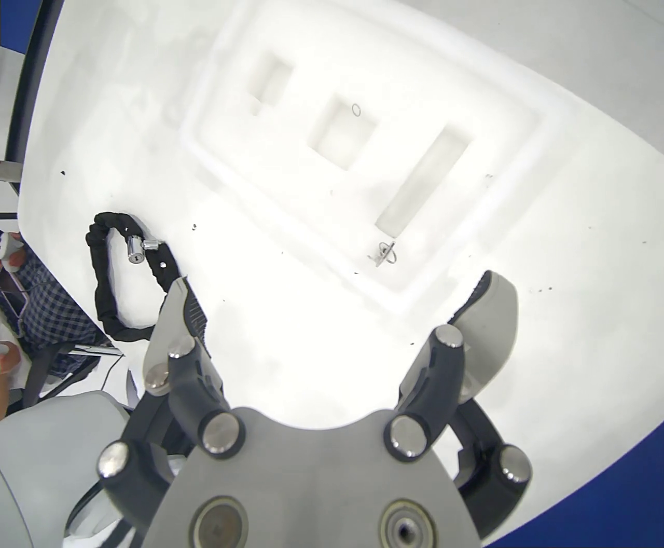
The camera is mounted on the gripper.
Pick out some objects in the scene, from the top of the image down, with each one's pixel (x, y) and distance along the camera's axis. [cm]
1. white plastic tray: [375, 142], 21.1 cm
2. small key ring: [386, 249], 21.6 cm

